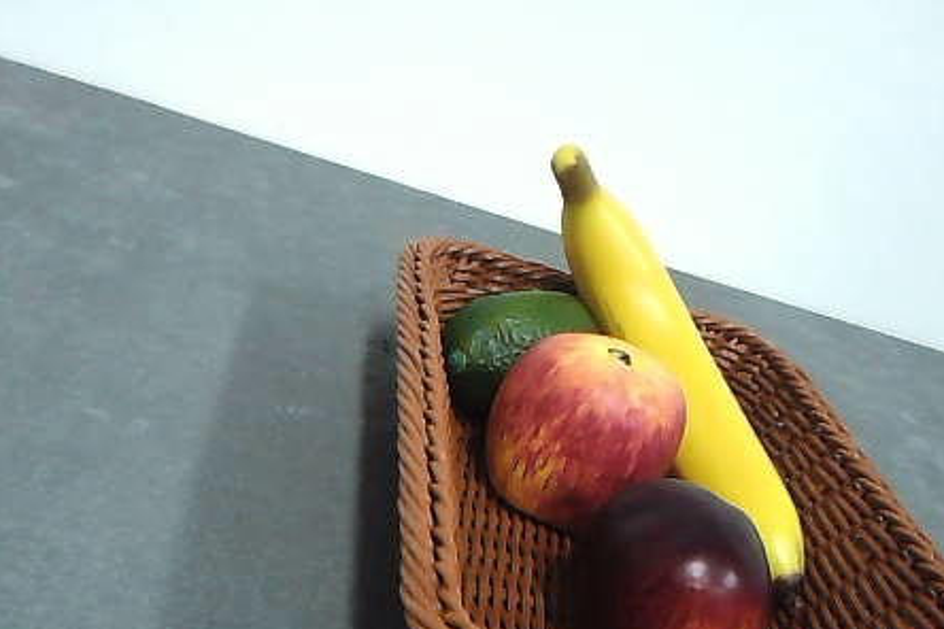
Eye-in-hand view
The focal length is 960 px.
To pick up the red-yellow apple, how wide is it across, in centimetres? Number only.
6.9
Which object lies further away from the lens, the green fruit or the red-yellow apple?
green fruit
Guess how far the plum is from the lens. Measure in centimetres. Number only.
27.1
